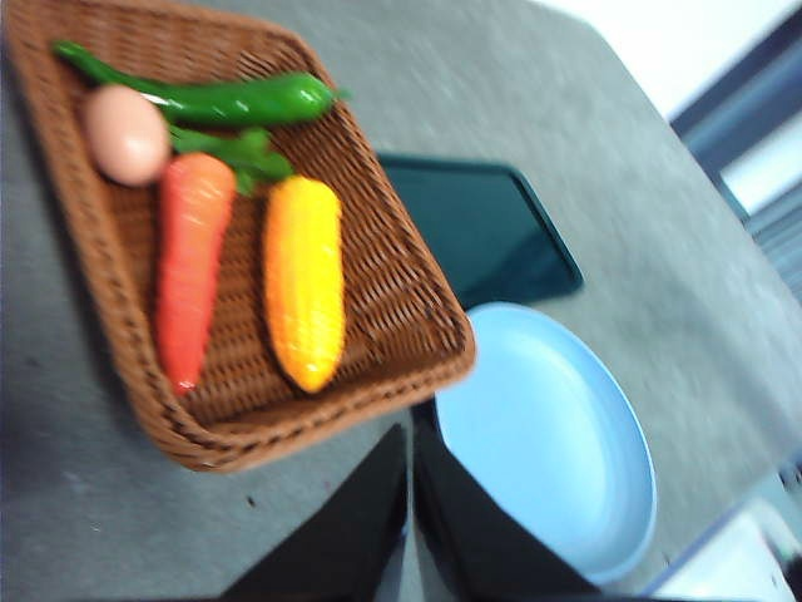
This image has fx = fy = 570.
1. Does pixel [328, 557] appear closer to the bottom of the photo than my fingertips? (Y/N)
Y.
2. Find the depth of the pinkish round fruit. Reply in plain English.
The camera is 12.3 inches from the pinkish round fruit.
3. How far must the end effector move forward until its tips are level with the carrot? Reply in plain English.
Estimated 6.9 inches.
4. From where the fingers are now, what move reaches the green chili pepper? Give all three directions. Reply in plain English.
4.6 inches to the left, 2.5 inches up and 11.7 inches forward.
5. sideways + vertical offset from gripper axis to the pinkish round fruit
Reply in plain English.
Move the gripper 6.1 inches to the left and 1.8 inches up.
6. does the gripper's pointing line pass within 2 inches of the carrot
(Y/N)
N
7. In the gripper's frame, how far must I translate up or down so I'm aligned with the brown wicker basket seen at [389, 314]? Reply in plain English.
The up/down move of the end effector in its own frame that lines it up with the brown wicker basket seen at [389, 314] is 2.6 inches down.
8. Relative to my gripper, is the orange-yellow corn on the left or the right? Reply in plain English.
Should be left.
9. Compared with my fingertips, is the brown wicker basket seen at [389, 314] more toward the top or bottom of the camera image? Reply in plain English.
The brown wicker basket seen at [389, 314] is closer to the top edge than the fingertips.
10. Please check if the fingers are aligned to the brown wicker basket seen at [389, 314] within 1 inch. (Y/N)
N
